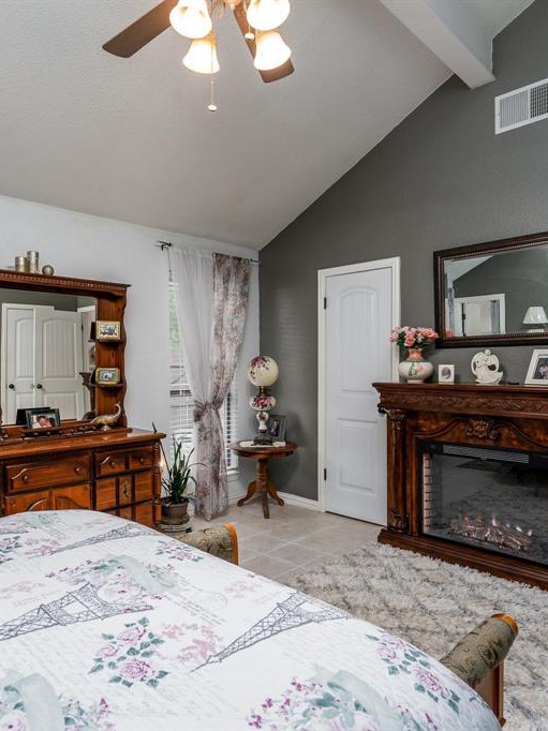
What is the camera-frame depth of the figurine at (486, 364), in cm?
313.9
